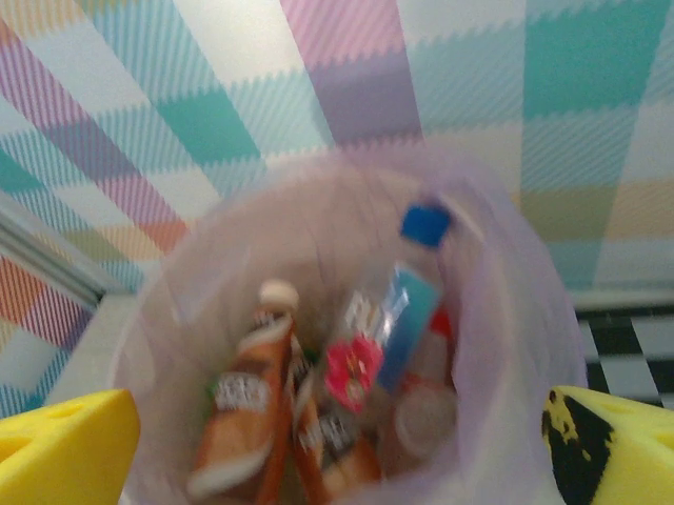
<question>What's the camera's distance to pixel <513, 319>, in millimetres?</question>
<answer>Looks like 203 mm.</answer>
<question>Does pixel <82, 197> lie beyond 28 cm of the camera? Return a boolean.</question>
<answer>true</answer>
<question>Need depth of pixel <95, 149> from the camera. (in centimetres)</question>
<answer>About 49.5 cm from the camera.</answer>
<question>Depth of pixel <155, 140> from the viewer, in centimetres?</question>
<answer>Its depth is about 46.5 cm.</answer>
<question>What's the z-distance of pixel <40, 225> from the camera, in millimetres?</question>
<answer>Looks like 669 mm.</answer>
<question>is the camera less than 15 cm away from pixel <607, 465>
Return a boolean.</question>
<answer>true</answer>
